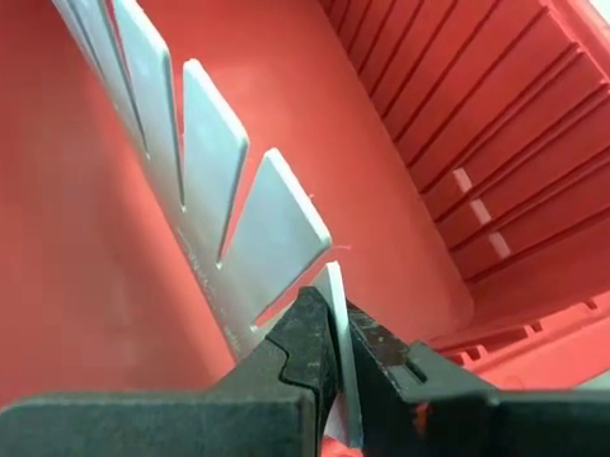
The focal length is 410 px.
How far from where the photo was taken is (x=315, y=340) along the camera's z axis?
74mm

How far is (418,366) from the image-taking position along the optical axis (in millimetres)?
65

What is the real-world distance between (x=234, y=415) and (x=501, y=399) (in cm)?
2.3

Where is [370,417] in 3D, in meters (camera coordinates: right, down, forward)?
(0.011, 0.033, 0.072)

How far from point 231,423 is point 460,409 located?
0.022 meters

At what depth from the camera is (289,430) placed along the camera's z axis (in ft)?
0.119

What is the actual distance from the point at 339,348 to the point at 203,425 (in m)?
0.057

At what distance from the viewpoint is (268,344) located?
0.073 meters

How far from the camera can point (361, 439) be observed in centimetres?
8.0

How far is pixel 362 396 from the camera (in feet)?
0.259

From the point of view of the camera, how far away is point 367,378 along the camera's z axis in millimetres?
73

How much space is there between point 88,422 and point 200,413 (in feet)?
0.034

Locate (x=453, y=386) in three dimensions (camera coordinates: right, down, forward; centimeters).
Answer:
(2.1, 2.3, 6.0)

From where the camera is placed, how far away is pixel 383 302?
29.3 centimetres

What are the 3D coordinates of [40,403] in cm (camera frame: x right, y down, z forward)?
(-2.4, 1.6, 3.6)

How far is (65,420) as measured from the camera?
0.117 ft
